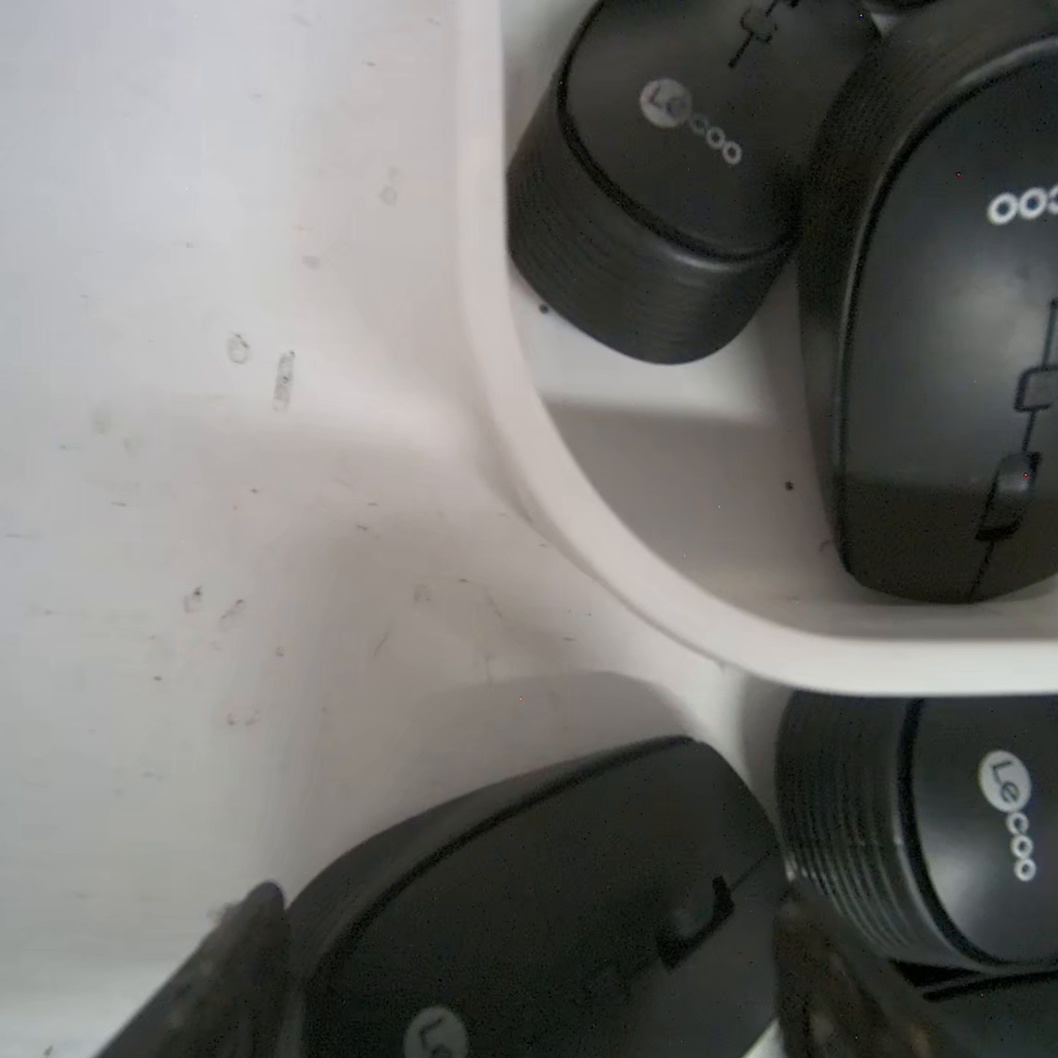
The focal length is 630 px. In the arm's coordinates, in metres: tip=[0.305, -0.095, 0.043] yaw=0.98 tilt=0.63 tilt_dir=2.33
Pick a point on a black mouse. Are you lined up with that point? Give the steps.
Black mouse: at (510, 977)
Going straight down, the gripper lands at: (521, 894)
Offset right in the picture ~ -0.003 m
Offset up in the picture ~ -0.010 m
Picture right, in the arm's axes = (cos(yaw), sin(yaw)) = (cos(0.98), sin(0.98)) = (0.557, 0.830)
Picture up, in the arm's axes = (-sin(yaw), cos(yaw)) = (-0.830, 0.557)
Move = offset right * picture right + offset up * picture up = -0.003 * (0.557, 0.830) + (-0.010) * (-0.830, 0.557) = (0.007, -0.008) m
Target = tip + move = (0.305, -0.095) + (0.007, -0.008) = (0.312, -0.103) m
Length of the move = sqrt(0.007**2 + (-0.008)**2) = 0.011 m
Lined up (within 0.02 m)? 0.011 < 0.02, so yes
